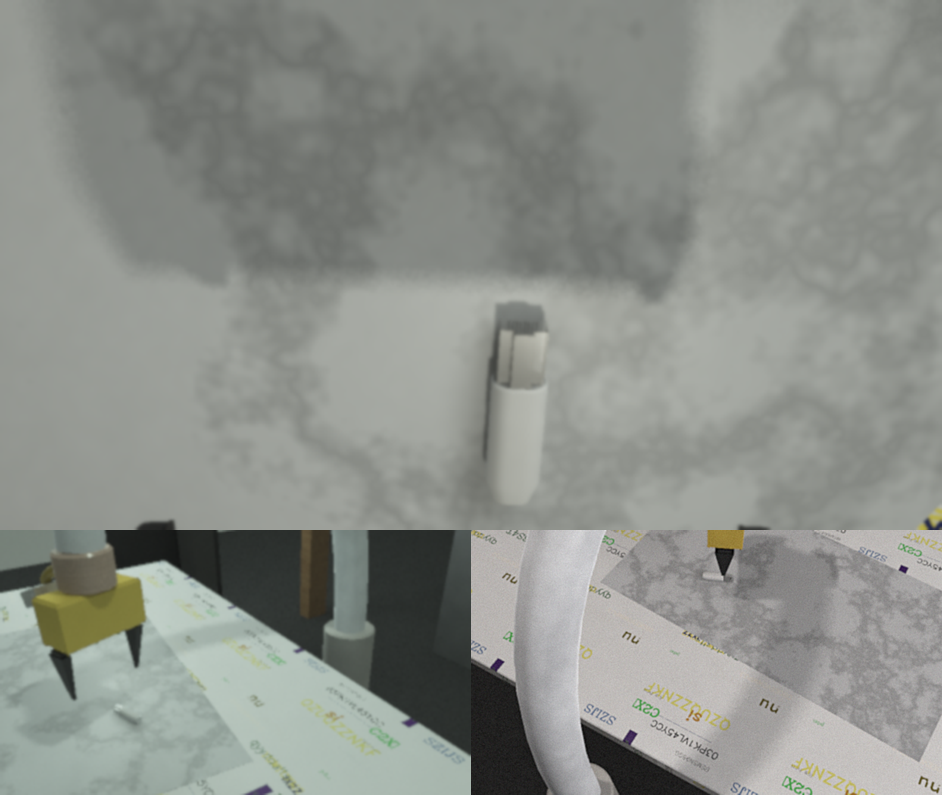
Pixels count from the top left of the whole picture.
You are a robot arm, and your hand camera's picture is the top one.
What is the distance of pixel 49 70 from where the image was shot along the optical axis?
0.514 feet

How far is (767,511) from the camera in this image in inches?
7.64

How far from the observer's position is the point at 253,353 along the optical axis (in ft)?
0.593

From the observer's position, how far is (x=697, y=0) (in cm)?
14.8

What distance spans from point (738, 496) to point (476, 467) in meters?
0.074

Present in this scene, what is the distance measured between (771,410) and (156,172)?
16.7cm

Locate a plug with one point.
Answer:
[517, 411]

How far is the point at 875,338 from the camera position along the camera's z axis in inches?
6.88

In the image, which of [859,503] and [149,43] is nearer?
[149,43]

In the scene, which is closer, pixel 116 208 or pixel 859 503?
pixel 116 208

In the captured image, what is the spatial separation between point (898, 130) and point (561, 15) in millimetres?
81

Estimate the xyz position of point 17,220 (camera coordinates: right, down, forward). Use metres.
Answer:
(-0.111, -0.011, 0.170)

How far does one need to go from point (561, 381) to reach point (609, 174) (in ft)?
0.184

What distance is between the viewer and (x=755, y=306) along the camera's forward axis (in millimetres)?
173

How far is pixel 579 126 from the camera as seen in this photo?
158mm

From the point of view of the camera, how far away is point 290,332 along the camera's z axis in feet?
0.585

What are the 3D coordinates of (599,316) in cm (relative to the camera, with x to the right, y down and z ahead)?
(3.3, 1.3, 17.5)

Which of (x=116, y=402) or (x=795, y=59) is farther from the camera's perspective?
(x=116, y=402)
